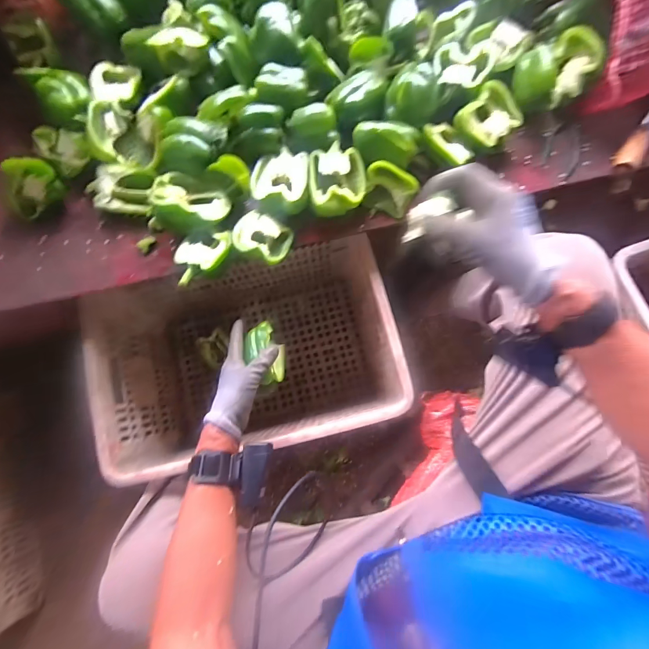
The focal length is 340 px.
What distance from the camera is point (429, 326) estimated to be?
0.916 m

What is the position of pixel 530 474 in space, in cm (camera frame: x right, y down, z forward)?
(24.3, 17.8, 40.5)

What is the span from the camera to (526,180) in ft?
1.927

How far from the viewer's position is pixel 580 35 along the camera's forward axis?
1.826 feet

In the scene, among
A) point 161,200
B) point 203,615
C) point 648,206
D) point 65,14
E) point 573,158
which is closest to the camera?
point 203,615

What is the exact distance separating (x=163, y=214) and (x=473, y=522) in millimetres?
586

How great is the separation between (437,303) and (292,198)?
1.358 ft

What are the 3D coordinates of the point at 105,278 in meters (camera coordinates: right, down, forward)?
(-0.376, -0.077, 0.584)

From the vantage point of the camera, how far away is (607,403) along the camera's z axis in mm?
326

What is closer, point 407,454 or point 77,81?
point 77,81

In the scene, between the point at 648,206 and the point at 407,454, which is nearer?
the point at 407,454

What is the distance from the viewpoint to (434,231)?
0.337 metres

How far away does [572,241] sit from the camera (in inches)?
18.11

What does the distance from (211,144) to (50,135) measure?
0.331 m

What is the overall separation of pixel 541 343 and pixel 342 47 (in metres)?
0.619

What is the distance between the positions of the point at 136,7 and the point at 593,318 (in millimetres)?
938

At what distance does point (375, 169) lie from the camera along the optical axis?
1.771 feet

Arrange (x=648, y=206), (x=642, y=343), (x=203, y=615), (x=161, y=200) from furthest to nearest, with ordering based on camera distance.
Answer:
(x=648, y=206), (x=161, y=200), (x=203, y=615), (x=642, y=343)

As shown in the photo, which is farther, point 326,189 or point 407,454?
point 407,454

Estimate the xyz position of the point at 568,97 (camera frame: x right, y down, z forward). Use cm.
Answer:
(41.9, -38.9, 59.9)

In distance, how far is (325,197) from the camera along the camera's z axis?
0.534m

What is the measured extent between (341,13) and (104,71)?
1.470ft

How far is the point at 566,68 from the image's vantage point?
0.581 m
